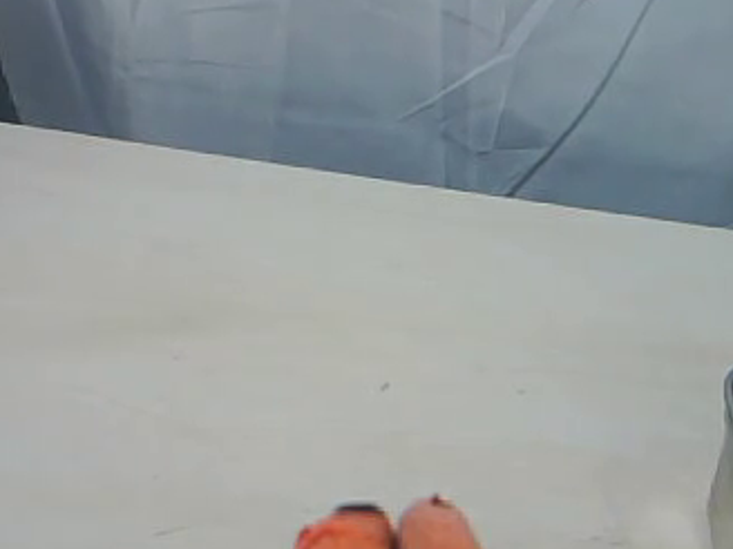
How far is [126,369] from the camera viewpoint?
48.0cm

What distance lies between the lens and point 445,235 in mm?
650

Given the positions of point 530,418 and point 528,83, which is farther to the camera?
point 528,83

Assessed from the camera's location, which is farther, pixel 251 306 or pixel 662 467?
pixel 251 306

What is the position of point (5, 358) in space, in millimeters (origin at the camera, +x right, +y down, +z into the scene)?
(-154, 36, 473)

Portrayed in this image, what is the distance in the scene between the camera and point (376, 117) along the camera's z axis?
2.554 ft

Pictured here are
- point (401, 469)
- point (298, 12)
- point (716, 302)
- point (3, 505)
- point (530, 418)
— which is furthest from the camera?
point (298, 12)

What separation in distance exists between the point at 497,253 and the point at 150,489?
29.2 centimetres

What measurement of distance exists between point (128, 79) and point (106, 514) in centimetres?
43.9

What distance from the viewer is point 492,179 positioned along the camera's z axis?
2.647ft

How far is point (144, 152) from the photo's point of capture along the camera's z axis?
686 mm

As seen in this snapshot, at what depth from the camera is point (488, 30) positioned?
75.0cm

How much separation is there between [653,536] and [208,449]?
0.181 meters

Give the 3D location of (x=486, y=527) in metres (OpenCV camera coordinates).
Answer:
(0.046, 0.098, 0.424)

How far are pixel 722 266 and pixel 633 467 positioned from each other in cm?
24.4

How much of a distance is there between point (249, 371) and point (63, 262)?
0.413 feet

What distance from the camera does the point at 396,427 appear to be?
18.58 inches

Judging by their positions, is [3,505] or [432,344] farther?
[432,344]

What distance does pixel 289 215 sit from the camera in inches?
25.15

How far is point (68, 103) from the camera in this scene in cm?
80.0

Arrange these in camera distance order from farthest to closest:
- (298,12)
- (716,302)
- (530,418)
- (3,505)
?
(298,12)
(716,302)
(530,418)
(3,505)

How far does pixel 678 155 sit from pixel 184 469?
499mm

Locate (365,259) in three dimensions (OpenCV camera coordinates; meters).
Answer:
(-0.001, -0.008, 0.606)
